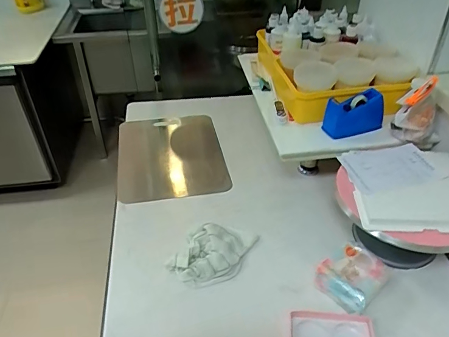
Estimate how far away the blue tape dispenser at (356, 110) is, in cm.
93.6
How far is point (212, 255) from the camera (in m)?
0.818
